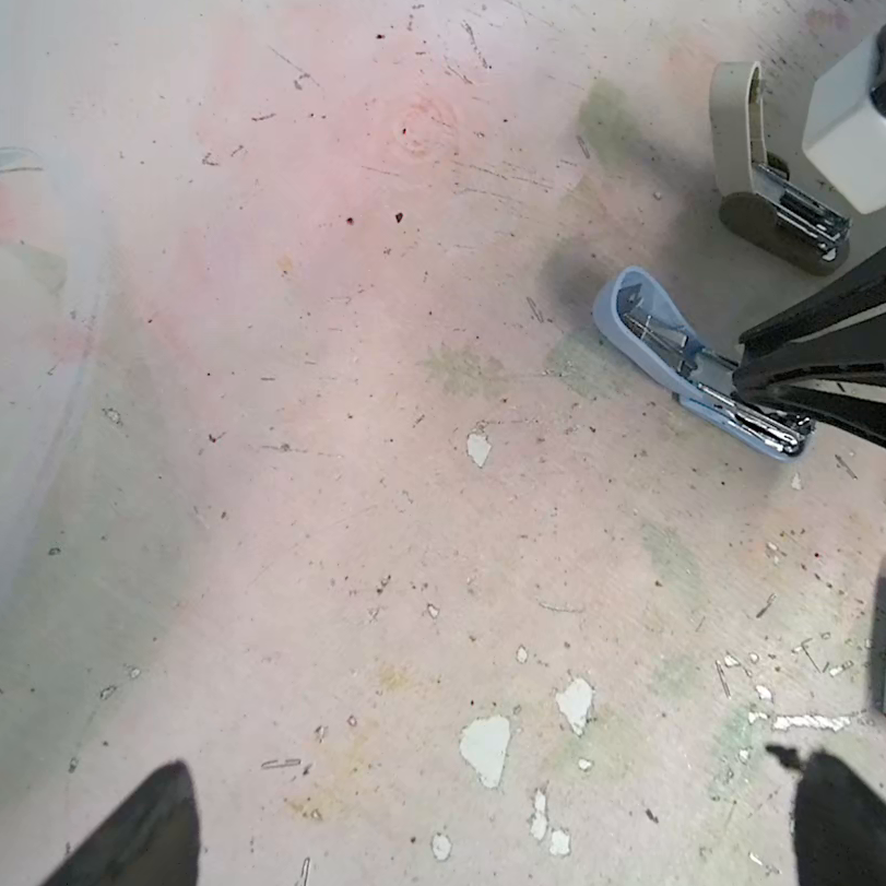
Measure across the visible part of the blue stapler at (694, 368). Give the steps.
Actual size ≈ 10.4 cm
Edge pixels: (604, 286), (794, 458)
Apparent size = √((794 − 604)² + (458 − 286)²) = 256 px
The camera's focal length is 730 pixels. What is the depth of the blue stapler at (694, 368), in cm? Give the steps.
Distance from the camera = focal length × actual size / apparent size = 730 × 10.4 / 256 = 29.7 cm
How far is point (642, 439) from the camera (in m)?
0.306
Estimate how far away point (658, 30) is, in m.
0.384
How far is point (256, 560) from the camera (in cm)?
26.4
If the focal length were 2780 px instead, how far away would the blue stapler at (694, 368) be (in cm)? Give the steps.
Distance from the camera = focal length × actual size / apparent size = 2780 × 10.4 / 256 = 112.9 cm
